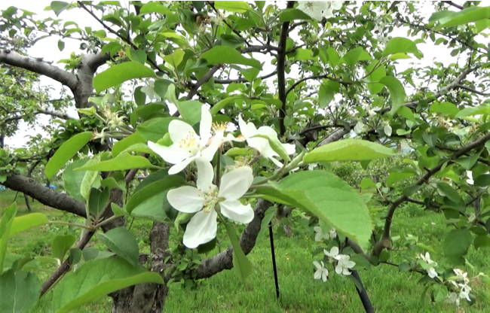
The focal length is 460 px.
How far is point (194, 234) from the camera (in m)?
0.267
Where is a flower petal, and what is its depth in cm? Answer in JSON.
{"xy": [169, 152], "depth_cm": 26.4}
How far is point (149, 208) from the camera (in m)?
0.280
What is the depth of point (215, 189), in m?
0.263
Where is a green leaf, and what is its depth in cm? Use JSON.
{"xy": [325, 201], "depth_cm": 22.7}
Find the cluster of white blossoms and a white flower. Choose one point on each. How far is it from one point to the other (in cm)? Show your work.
Cluster of white blossoms: at (205, 186), depth ~ 25.6 cm
White flower: at (210, 199), depth ~ 26.5 cm
Gap in the image plane ~ 0.8 cm
Depth gap = 26.5 - 25.6 = 0.9 cm
Distance = sqrt(gap in the image plane**2 + depth gap**2) = sqrt(0.8**2 + 0.9**2) = 1.2 cm
